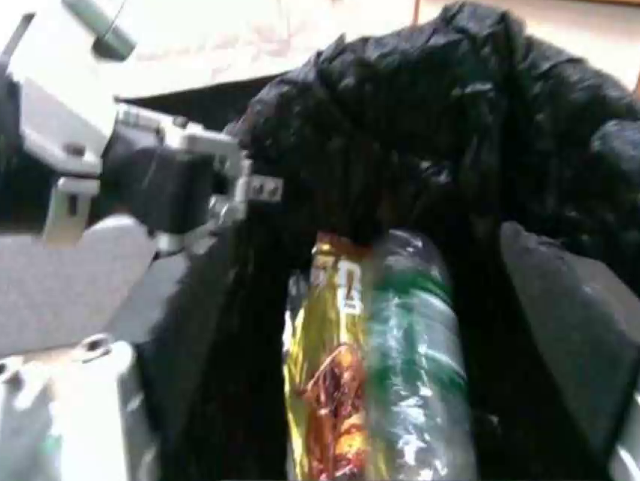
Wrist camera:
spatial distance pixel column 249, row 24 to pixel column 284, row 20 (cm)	5
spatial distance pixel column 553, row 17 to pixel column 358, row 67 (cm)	32
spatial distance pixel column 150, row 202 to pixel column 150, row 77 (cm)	47
